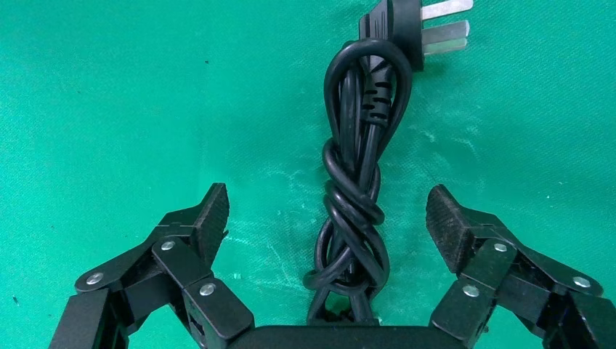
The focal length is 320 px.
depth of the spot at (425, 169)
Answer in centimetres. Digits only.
16.8
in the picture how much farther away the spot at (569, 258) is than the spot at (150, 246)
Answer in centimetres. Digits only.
5.4
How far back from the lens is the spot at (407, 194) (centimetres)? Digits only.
17.2
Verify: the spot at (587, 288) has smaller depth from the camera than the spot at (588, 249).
Yes.
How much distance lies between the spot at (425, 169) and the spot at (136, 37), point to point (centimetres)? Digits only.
18.3
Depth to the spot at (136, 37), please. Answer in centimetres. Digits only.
18.6
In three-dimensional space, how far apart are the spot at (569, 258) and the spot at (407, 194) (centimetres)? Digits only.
8.8
